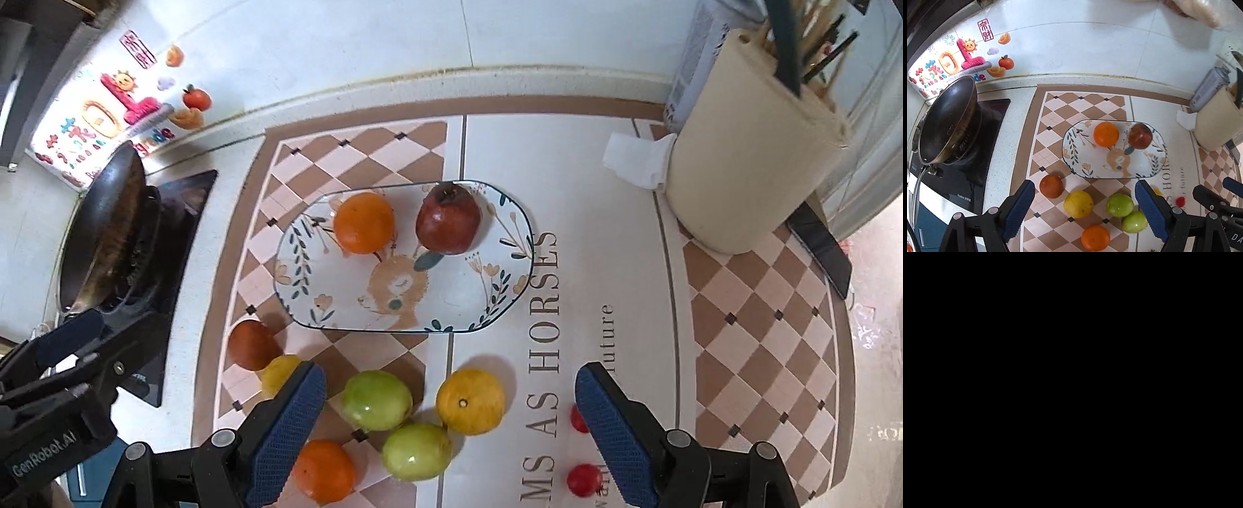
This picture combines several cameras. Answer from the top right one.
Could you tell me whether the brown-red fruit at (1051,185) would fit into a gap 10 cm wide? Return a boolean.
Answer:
true
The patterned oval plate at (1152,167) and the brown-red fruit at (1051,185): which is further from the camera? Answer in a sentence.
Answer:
In terms of distance to the camera, between the patterned oval plate at (1152,167) and the brown-red fruit at (1051,185) the larger belongs to the patterned oval plate.
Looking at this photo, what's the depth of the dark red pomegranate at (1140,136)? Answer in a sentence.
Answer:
From the lens, the dark red pomegranate at (1140,136) is about 32.4 cm away.
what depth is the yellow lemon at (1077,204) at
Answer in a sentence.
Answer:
The yellow lemon at (1077,204) lies at roughly 26.7 cm from the camera.
